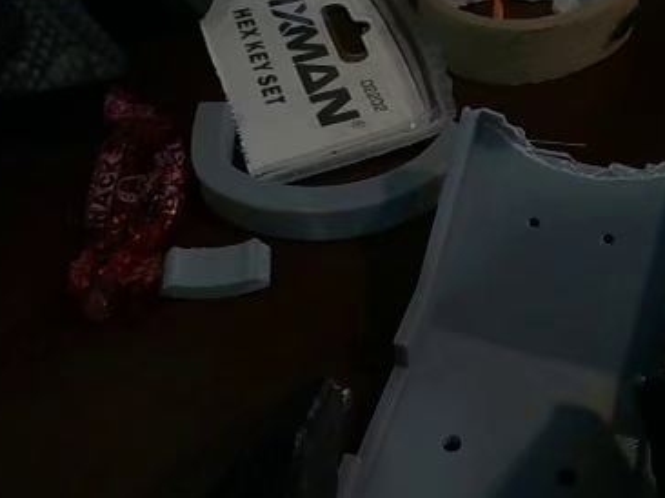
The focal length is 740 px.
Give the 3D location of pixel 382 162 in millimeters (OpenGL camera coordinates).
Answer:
(12, 21, -178)

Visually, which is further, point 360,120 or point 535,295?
point 360,120

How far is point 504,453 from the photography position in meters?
0.112

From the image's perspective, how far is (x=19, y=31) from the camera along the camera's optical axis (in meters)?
0.190

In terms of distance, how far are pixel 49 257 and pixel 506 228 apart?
9.8 cm

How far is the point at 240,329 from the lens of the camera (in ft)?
0.485

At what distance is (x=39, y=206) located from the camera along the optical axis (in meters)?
0.178

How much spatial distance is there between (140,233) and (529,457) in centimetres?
9.6

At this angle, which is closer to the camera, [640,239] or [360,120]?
[640,239]

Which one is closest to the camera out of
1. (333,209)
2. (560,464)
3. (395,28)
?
(560,464)

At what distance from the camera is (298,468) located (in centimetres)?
8.5

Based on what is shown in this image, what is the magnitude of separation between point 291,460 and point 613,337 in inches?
2.57

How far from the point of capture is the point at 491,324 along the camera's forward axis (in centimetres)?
12.7

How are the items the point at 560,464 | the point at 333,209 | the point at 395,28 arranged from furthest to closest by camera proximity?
the point at 395,28
the point at 333,209
the point at 560,464

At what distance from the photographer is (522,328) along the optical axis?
0.126 metres

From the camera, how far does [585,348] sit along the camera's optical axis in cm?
12.2

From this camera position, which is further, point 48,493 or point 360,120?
point 360,120

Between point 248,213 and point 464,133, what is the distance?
5.0cm

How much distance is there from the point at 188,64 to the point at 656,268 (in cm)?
14.0

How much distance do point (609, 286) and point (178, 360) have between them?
81 mm

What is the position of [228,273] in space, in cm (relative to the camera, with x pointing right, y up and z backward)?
(-2.1, -0.5, -15.2)

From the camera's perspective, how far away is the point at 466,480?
11.0 centimetres

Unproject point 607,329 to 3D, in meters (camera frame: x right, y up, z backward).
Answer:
(0.048, -0.014, -0.123)
